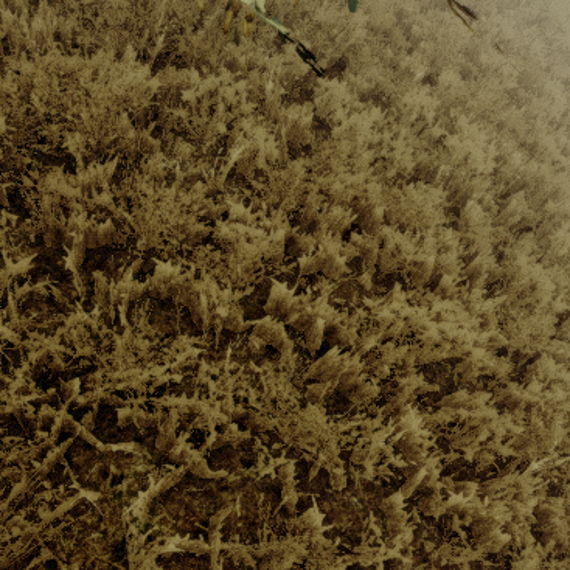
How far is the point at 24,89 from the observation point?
3.67 m

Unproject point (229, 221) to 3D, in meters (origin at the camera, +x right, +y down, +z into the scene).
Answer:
(-0.38, -0.48, 3.81)

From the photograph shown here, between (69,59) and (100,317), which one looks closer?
(100,317)

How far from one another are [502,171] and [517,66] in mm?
1786

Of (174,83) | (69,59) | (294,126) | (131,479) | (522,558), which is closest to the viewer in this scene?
(131,479)

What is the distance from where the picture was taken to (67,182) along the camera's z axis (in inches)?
134

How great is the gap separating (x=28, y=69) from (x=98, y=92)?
478 millimetres

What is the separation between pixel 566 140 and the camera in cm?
611

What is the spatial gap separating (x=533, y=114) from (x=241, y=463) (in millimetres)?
6002

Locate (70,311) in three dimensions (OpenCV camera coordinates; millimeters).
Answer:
(-1282, 160, 3331)

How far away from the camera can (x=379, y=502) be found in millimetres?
3264

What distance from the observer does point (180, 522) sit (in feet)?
9.48

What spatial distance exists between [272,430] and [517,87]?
601cm

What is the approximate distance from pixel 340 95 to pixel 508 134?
2275 millimetres

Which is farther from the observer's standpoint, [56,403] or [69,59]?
[69,59]

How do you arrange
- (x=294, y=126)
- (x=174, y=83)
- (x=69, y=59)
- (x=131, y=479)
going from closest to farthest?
(x=131, y=479), (x=69, y=59), (x=174, y=83), (x=294, y=126)

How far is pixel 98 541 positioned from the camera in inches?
108

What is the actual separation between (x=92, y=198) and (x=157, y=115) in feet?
3.85

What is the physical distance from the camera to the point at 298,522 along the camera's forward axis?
2.91 meters

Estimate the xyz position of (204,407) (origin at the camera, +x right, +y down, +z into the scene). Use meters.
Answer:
(-0.40, 0.64, 2.71)

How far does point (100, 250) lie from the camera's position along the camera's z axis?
361 cm

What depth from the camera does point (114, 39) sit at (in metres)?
4.12

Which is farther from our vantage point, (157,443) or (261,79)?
(261,79)
